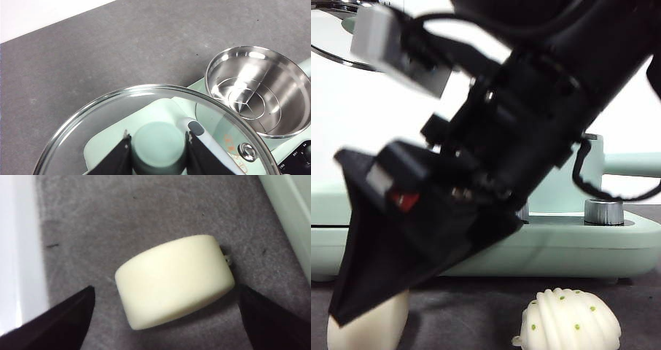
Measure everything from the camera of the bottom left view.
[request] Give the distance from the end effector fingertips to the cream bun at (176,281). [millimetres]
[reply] 11 mm
